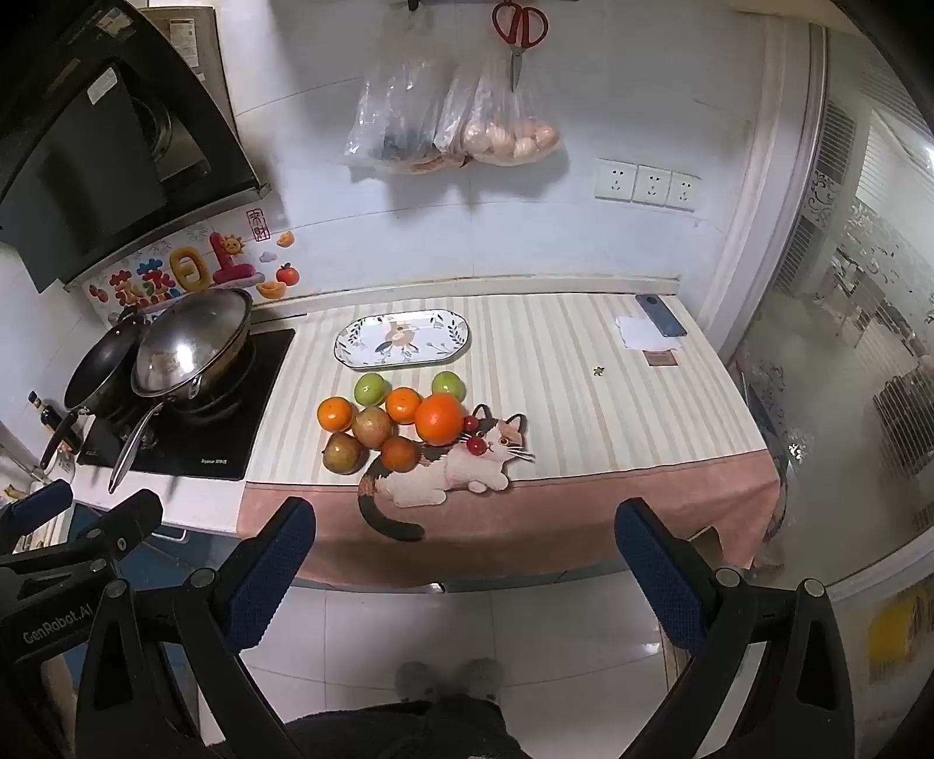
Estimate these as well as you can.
Compared with 2 inches, is the large orange near 439,417 narrower? Format: JSON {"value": false}
i want the black cooktop near 215,449 where the large orange near 439,417 is. how far left/right, up/down and forward/back in camera terms? (Unit: inches) Round it. Use signs: + is right and down and forward. Format: JSON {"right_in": 18, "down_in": -3, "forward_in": -1}
